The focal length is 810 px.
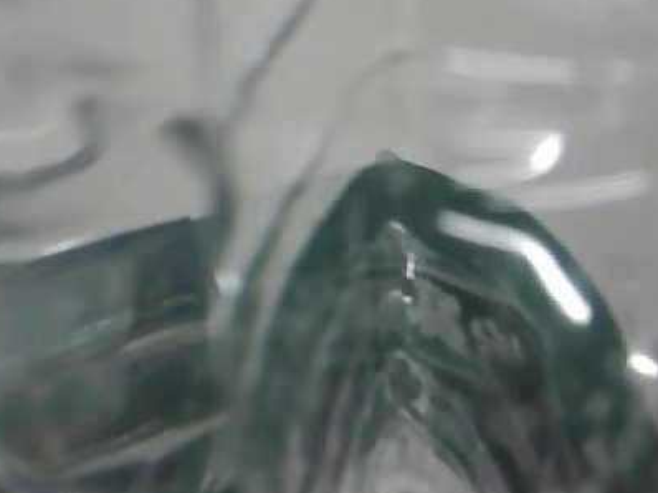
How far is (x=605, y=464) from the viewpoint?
3.27 inches

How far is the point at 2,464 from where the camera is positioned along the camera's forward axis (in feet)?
0.28

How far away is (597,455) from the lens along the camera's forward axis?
0.277ft

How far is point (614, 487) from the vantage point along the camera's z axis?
7.9cm

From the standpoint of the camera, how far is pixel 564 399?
0.10 m
